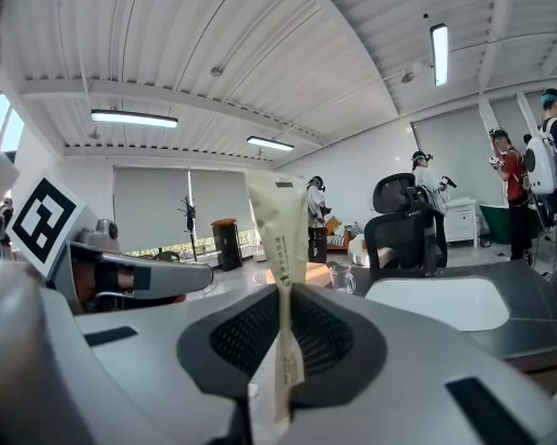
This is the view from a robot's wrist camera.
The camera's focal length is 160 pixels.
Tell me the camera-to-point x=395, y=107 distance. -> Roughly 2.26m from the viewpoint.
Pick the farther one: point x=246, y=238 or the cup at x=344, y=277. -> Looks like point x=246, y=238.
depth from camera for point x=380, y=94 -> Somewhere near 1.96m.
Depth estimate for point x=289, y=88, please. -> About 1.90m from the camera.
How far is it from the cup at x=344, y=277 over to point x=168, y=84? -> Around 2.63m, point to point.
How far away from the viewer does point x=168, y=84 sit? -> 1.41m, roughly.
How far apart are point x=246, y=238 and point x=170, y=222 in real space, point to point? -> Roughly 2.06m.
